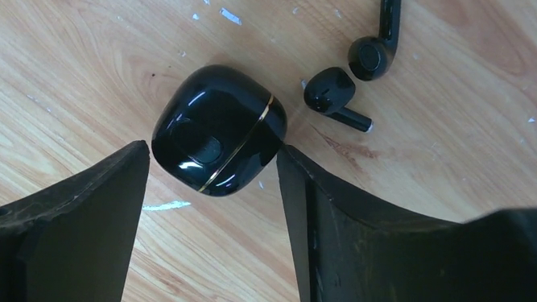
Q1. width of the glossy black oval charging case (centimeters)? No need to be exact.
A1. About 4 centimeters.

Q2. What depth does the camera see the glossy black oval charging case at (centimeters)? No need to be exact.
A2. The camera is 12 centimeters from the glossy black oval charging case.

